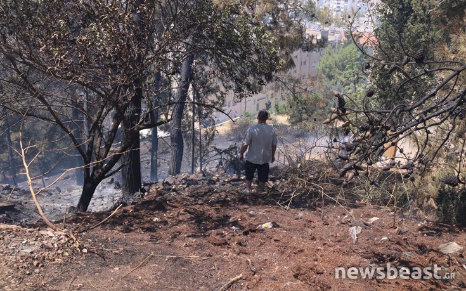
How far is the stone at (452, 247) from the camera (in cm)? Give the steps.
Endpoints: (438, 250), (462, 247)
Actual span ≈ 29.9 cm
Apparent span = √((462 - 438)² + (250 - 247)²) = 24 px
Focal length ≈ 410 px
Distance from the camera = focal length × actual span / apparent span = 410 × 29.9 / 24 = 510.8 cm
